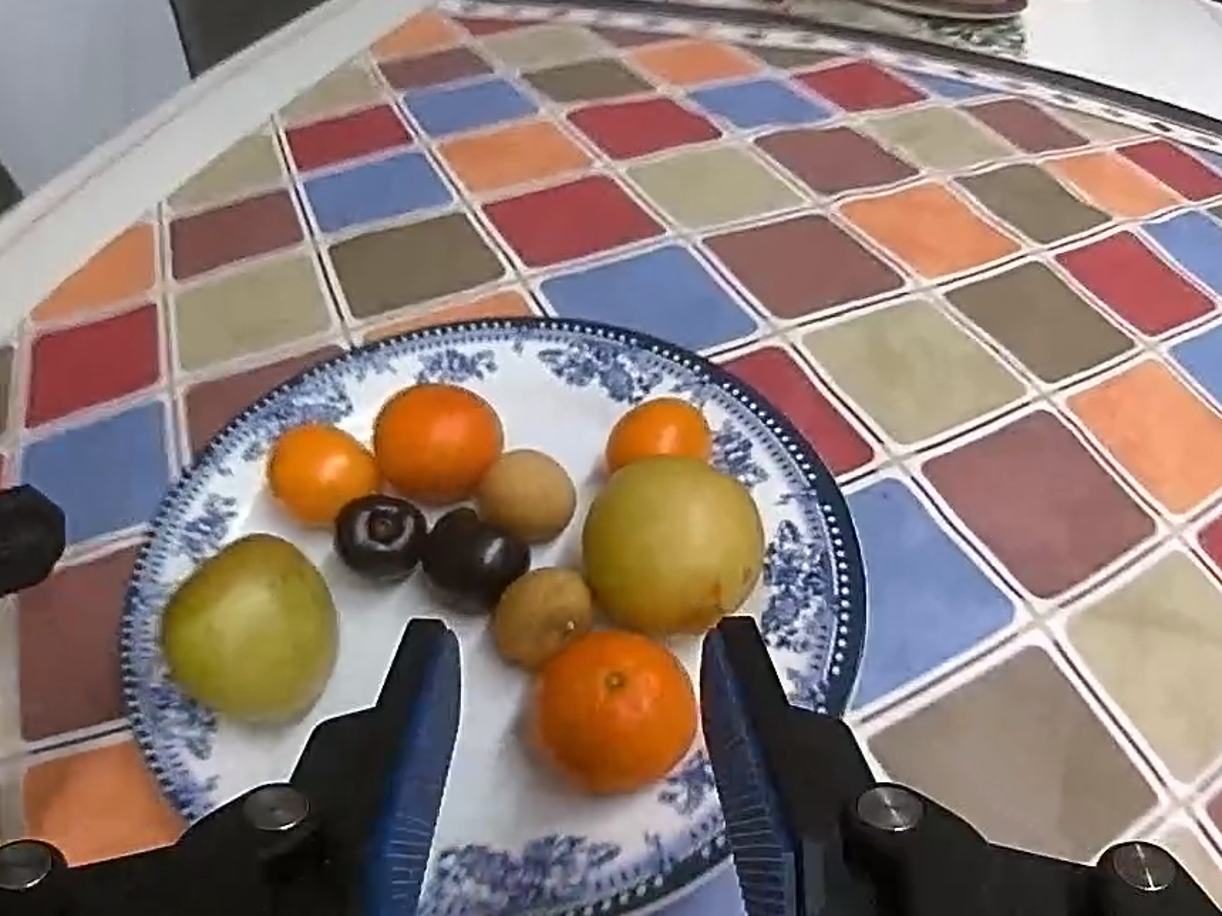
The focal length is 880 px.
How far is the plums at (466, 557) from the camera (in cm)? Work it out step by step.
Physical size ≈ 2.8 cm
Edges: (426, 531), (510, 585)
Size in the image = √((510 - 426)² + (585 - 531)²) = 100 px
Depth = focal length × physical size / size in the image = 880 × 2.8 / 100 = 24.6 cm
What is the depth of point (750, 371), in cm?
31.8
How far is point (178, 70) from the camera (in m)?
1.105
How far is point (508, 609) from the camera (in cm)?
22.6
